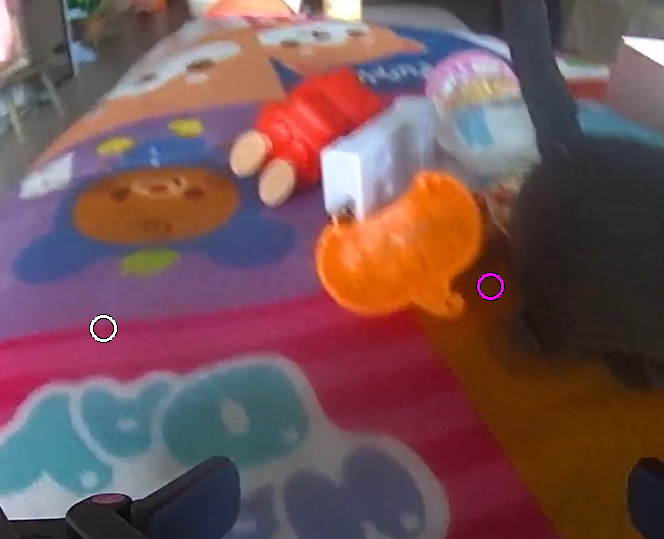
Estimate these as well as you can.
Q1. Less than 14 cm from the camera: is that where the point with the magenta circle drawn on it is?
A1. no

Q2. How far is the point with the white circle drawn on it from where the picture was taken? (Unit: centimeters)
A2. 21.5 cm

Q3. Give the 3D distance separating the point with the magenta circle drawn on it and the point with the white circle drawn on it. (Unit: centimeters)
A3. 14.8 cm

